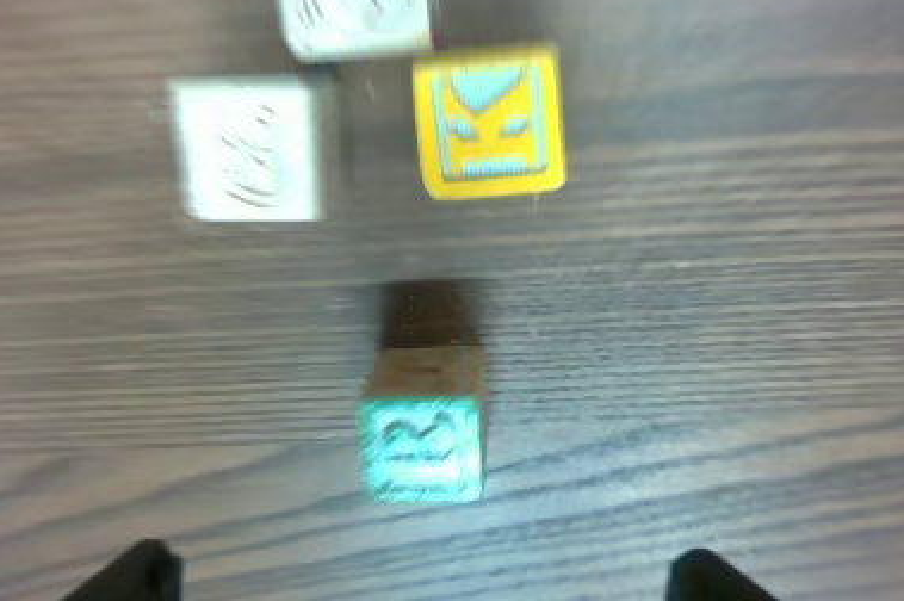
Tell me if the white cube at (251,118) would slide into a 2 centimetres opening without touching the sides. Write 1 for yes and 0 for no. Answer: 0
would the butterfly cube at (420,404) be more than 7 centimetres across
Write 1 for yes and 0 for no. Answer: 0
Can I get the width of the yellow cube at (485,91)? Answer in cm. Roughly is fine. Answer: 3 centimetres
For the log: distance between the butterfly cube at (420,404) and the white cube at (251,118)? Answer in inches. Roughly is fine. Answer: 3 inches
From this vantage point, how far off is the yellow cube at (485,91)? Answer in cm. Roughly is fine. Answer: 16 centimetres
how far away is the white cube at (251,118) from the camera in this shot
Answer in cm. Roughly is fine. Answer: 17 centimetres
